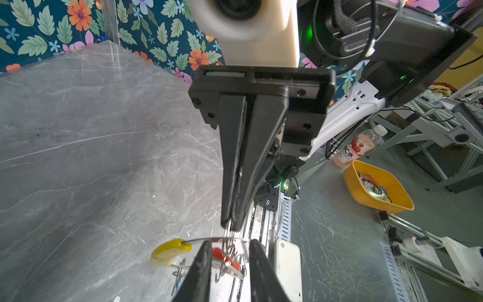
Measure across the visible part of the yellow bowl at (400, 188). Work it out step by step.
Real size ≈ 26.8 cm
Opposite edges: (343, 176), (412, 201)
Size in the image = sqrt((412 - 343)^2 + (201 - 176)^2) = 73 px
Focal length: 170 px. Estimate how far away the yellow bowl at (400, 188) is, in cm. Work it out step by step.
Distance from the camera = focal length * real size / size in the image = 170 * 26.8 / 73 = 62.4 cm
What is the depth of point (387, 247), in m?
0.557
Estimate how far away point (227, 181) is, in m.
0.105
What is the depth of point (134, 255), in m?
0.318
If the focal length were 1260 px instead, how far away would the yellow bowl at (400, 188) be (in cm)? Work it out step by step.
Distance from the camera = focal length * real size / size in the image = 1260 * 26.8 / 73 = 462.6 cm
